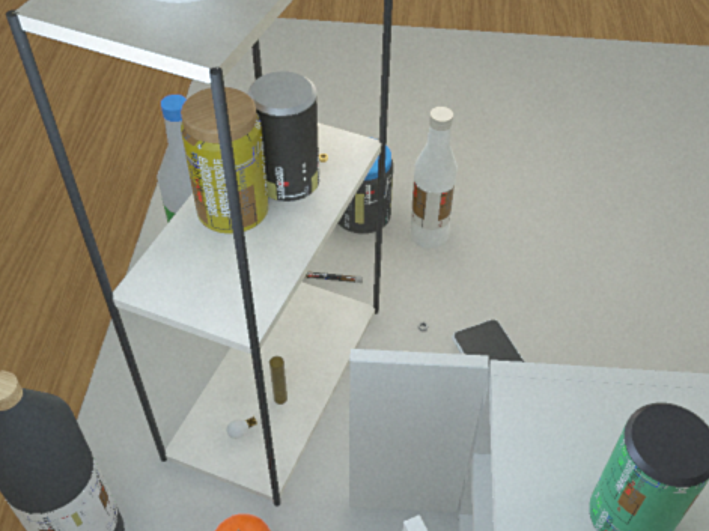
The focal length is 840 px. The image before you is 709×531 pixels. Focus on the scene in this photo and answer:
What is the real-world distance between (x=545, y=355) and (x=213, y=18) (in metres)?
0.72

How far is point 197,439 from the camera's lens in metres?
1.04

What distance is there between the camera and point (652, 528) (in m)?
0.60

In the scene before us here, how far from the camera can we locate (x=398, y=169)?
54.26 inches

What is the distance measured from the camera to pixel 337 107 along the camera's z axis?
1.48m

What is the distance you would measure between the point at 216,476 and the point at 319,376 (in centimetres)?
18.2

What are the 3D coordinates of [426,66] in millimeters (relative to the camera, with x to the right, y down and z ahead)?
(134, -369, 1563)

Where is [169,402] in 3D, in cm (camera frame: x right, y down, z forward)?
(-23.5, 17.4, 108.7)

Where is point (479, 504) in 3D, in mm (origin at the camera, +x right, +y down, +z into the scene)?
(123, 236, 824)

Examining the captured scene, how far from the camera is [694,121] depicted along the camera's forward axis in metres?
1.47

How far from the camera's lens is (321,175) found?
0.91 m

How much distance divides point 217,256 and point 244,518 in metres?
0.30

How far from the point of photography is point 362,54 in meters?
1.58

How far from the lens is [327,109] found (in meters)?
1.48

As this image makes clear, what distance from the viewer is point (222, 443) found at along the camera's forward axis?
103.7cm

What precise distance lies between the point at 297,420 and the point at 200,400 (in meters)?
0.13
